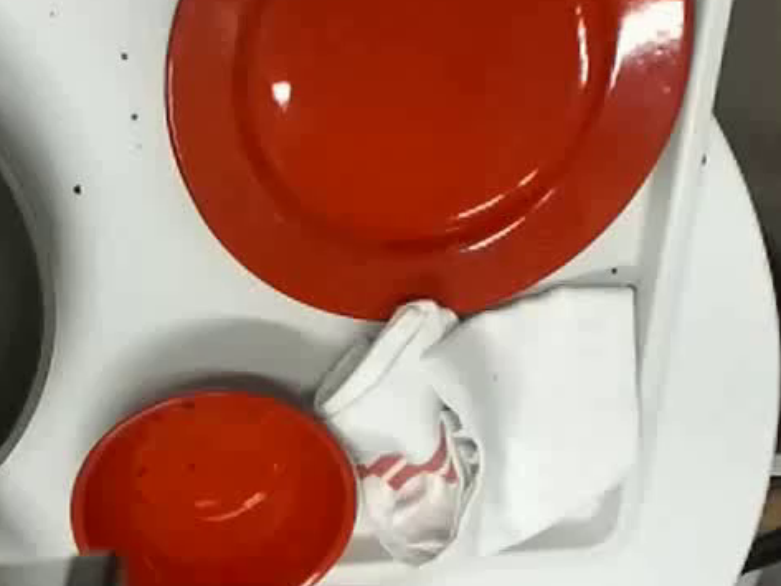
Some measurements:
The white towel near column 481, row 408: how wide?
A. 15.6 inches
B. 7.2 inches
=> B
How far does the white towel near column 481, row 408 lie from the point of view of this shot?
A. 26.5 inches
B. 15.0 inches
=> A
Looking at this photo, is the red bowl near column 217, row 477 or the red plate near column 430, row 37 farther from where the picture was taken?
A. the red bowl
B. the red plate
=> A
